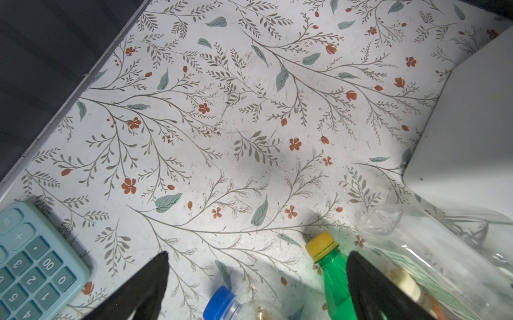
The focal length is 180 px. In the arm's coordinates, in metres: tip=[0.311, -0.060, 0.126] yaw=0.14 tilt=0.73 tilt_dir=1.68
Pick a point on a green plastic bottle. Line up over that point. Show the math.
Green plastic bottle: pixel (321, 247)
Spot straight below the gripper: (252, 236)
Error right in the picture ~ 0.067 m
Error up in the picture ~ -0.007 m
Picture right, in the arm's axes = (cos(yaw), sin(yaw)) = (cos(0.14), sin(0.14)) = (0.990, 0.140)
Picture up, in the arm's axes = (-sin(yaw), cos(yaw)) = (-0.140, 0.990)
Move = error right * picture right + error up * picture up = 0.067 * (0.990, 0.140) + (-0.007) * (-0.140, 0.990) = (0.067, 0.002) m
Target = tip + move = (0.311, -0.060) + (0.067, 0.002) = (0.378, -0.058) m
Distance to move = sqrt(0.067**2 + 0.002**2) = 0.067 m
Lined up before moving (within 0.02 m)? 0.067 >= 0.02, so no
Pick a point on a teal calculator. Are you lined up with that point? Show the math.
Teal calculator: pixel (43, 270)
Spot straight below the gripper: (252, 236)
Error right in the picture ~ -0.207 m
Error up in the picture ~ -0.025 m
Picture right, in the arm's axes = (cos(yaw), sin(yaw)) = (cos(0.14), sin(0.14)) = (0.990, 0.140)
Picture up, in the arm's axes = (-sin(yaw), cos(yaw)) = (-0.140, 0.990)
Move = error right * picture right + error up * picture up = -0.207 * (0.990, 0.140) + (-0.025) * (-0.140, 0.990) = (-0.201, -0.054) m
Target = tip + move = (0.311, -0.060) + (-0.201, -0.054) = (0.110, -0.114) m
Distance to move = sqrt((-0.201)**2 + (-0.054)**2) = 0.208 m
Lined up (within 0.02 m)? 0.208 >= 0.02, so no
